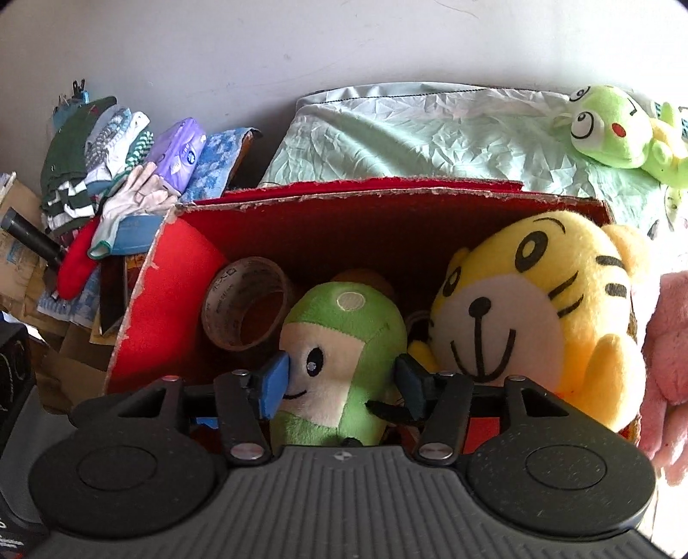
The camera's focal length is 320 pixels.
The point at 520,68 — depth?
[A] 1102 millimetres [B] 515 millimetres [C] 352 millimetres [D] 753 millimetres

[C] 352 millimetres

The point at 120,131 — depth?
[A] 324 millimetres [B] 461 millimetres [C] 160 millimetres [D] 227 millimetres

[B] 461 millimetres

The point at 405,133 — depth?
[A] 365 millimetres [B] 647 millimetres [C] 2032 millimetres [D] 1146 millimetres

[A] 365 millimetres

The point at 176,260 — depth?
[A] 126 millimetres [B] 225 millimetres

[B] 225 millimetres

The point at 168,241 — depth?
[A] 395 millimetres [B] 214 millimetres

[B] 214 millimetres

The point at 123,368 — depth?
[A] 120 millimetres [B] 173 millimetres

[B] 173 millimetres

